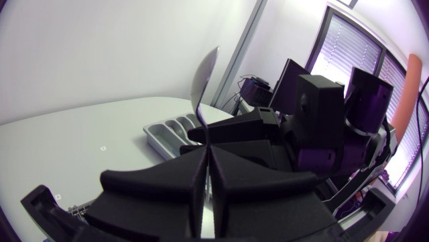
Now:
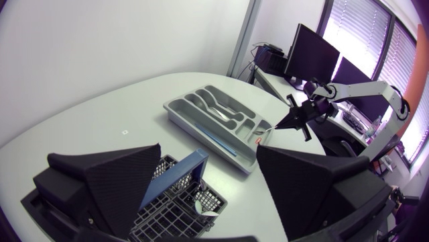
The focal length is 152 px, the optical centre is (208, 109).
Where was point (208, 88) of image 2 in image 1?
[189, 116]
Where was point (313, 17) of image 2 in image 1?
[303, 54]
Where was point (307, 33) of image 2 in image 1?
[295, 69]
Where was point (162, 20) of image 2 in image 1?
[155, 42]
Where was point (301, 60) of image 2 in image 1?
[286, 95]
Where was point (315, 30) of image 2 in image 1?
[304, 66]
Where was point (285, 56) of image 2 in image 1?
[271, 90]
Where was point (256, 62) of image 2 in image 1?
[241, 93]
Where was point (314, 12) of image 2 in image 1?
[304, 48]
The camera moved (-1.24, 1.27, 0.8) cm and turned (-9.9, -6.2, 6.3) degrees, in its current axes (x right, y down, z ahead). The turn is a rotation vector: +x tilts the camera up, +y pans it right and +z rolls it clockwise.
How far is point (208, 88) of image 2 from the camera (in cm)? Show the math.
Same point in image 1: (189, 116)
Lens distortion: small
Without the rotation = (189, 116) rotated by (9.9, 6.2, -6.3) degrees = (205, 91)
Disparity in x = 205 - 208 = -3 px, too small to triangulate
Estimated depth: about 69.7 cm
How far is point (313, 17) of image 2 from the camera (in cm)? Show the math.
Same point in image 1: (303, 54)
Lens distortion: too large to triangulate
Estimated depth: about 139.5 cm
